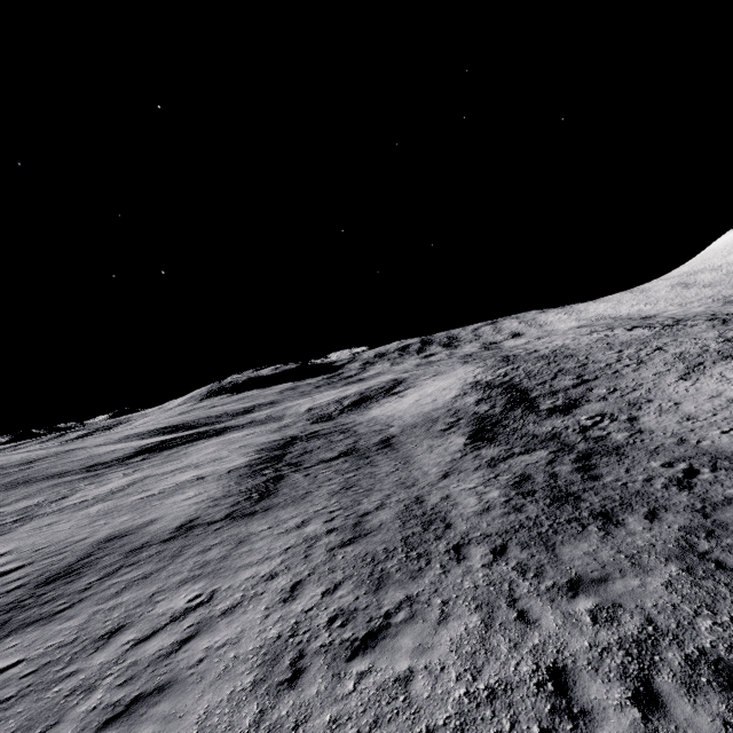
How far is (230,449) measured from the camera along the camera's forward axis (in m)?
29.2

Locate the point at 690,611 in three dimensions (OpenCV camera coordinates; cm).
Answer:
(539, 407, 611)

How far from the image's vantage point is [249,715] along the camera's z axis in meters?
5.62

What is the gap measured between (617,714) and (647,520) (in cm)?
599

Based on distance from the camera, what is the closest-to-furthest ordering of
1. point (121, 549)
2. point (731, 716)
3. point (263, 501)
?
point (731, 716), point (121, 549), point (263, 501)

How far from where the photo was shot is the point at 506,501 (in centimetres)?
1178

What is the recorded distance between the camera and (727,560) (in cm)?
721

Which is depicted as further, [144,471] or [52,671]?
[144,471]

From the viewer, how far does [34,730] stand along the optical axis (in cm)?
610

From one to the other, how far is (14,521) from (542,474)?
90.4ft

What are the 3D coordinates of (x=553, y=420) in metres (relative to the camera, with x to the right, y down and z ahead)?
(10.60, 3.08, 20.75)

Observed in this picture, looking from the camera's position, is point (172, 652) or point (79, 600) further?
point (79, 600)

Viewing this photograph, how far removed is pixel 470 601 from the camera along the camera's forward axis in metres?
7.25

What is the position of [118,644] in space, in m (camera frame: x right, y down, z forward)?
(-5.39, 6.04, 7.97)

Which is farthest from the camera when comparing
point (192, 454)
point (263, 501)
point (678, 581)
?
point (192, 454)

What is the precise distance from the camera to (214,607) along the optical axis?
8648 mm

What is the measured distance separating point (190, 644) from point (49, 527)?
52.7ft

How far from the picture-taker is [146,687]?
21.5ft

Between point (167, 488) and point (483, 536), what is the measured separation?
18436mm

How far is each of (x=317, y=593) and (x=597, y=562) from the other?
615 centimetres

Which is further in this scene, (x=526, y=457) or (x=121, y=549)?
(x=526, y=457)

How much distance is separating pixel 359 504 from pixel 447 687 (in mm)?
8304

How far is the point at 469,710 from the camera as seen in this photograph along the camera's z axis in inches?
199
